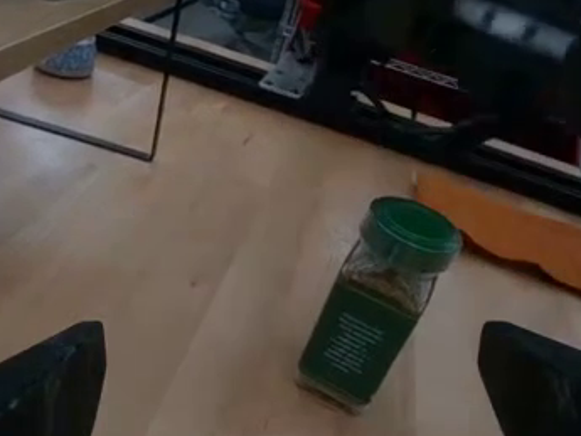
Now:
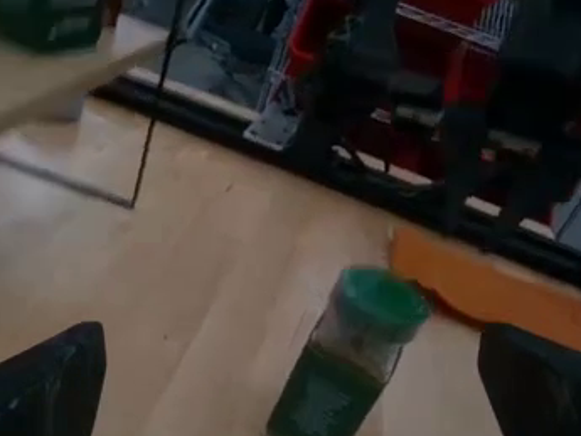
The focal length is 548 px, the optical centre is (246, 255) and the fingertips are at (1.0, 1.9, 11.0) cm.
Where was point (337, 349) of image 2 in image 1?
[369, 281]
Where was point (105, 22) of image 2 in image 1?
out of view
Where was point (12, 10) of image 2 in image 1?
out of view
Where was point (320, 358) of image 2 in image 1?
[351, 292]
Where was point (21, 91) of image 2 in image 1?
[29, 28]
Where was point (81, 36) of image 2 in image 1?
out of view
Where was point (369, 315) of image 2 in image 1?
[402, 244]
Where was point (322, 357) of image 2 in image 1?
[353, 291]
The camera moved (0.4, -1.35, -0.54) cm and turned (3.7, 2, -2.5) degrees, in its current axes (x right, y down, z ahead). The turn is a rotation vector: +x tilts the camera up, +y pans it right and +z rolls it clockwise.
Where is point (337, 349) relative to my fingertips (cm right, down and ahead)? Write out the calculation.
Same point in image 1: (369, 281)
Lens distortion: small
With the camera's turn undone = (369, 281) rotated by (-3.7, -2, 2.5) degrees = (348, 321)
Shift in y = 321 - 349 = -28 px
Pixels from centre = 321 - 255 = 66 px
Depth = (focal length × move down - pixels from centre × move ahead) / shift = (548 × (-1.35) - 66 × (-0.54)) / (-28) = (-739.8 - (-35.64)) / (-28) = -704.16 / (-28) = 25.1 cm
Right of the camera = (x - centre x) × depth / focal length = (337 - 246) × 25.1 / 548 = 4.2 cm
Down from the camera = (y - centre y) × depth / focal length = (349 - 255) × 25.1 / 548 = 4.3 cm
From the fingertips = (right, down, depth) - fingertips = (4.2, 4.3, 25.1) - (1.0, 1.9, 11.0) = (3.2, 2.4, 14.1) cm
Between the fingers? no
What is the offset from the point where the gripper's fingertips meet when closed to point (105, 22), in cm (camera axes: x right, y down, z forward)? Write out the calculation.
Same point in image 1: out of view, so can't triangulate
Depth by eye ≈ 30.4 cm
Right of the camera = (x - centre x) × depth / focal length = (105 - 246) × 30.4 / 548 = -7.8 cm
Down from the camera = (y - centre y) × depth / focal length = (22 - 255) × 30.4 / 548 = -12.9 cm
From the fingertips = (right, down, depth) - fingertips = (-7.8, -12.9, 30.4) - (1.0, 1.9, 11.0) = (-8.8, -14.8, 19.4) cm
Between the fingers? no
